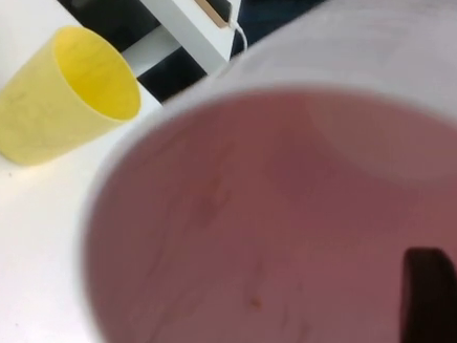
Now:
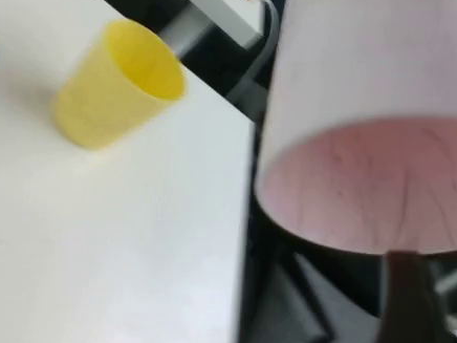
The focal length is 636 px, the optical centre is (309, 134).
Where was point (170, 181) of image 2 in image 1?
[21, 216]
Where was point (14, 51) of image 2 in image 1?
out of view
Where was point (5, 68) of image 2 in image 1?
out of view
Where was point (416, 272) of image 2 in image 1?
on the gripper
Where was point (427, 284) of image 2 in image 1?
on the gripper
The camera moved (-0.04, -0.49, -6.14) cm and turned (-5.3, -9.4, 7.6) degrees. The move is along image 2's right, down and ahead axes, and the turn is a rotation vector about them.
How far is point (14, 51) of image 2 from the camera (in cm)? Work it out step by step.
Match in image 1: out of view, so can't triangulate
Depth ≈ 51.4 cm
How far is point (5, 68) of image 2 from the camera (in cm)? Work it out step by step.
Match in image 1: out of view, so can't triangulate
Depth ≈ 49.4 cm
